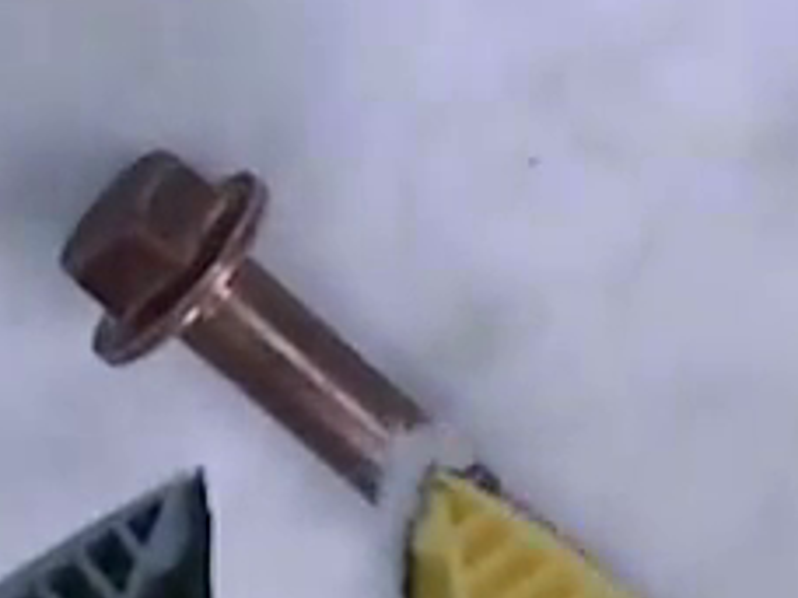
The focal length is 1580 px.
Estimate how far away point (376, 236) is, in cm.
14.1
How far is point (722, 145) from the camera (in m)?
0.140
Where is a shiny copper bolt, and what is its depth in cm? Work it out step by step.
Position in the image: (239, 319)
Opposite edges: (84, 217), (392, 381)
Size in the image = sqrt((392 - 84)**2 + (381 - 217)**2) = 349 px
Actual size ~ 3.2 cm
Distance = focal length * actual size / size in the image = 1580 * 3.2 / 349 = 14.5 cm
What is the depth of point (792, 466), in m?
0.153
